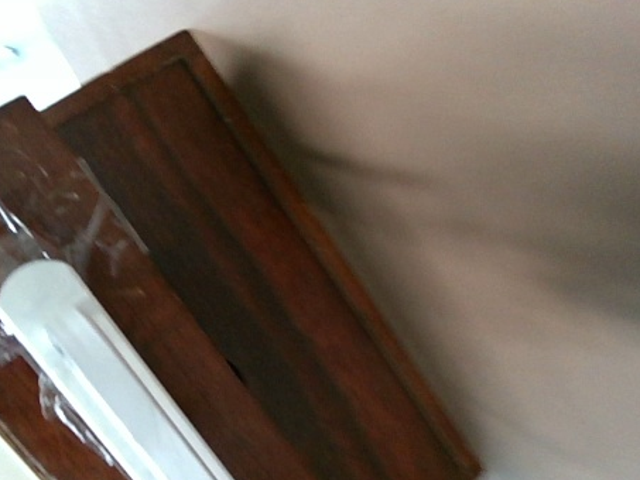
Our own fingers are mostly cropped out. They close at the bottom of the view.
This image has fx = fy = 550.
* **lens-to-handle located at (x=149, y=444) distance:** 22 centimeters.
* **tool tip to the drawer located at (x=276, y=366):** 18 centimeters.
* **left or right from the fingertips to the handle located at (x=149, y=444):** Left.
